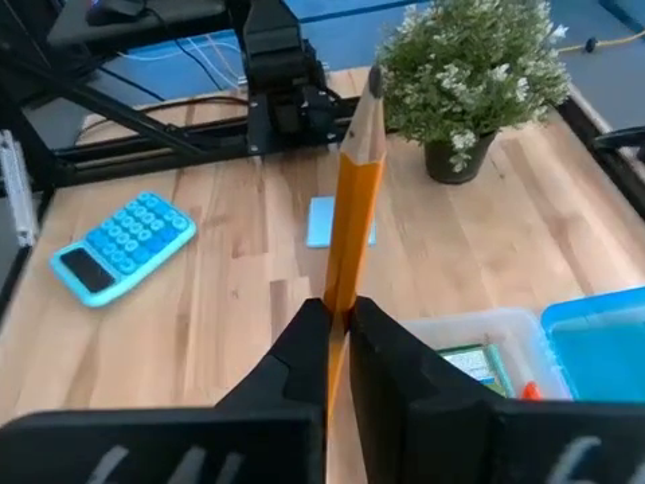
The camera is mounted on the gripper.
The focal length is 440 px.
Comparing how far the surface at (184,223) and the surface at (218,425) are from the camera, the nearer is the surface at (218,425).
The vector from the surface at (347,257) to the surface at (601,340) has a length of forty-one centimetres.
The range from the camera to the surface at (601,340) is forty centimetres.
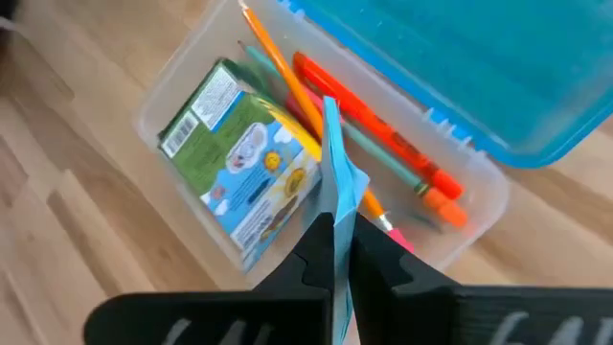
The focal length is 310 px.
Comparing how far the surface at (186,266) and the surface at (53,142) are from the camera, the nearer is the surface at (186,266).
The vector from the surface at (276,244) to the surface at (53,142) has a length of twenty-seven centimetres.
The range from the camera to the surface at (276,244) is twenty-one centimetres.
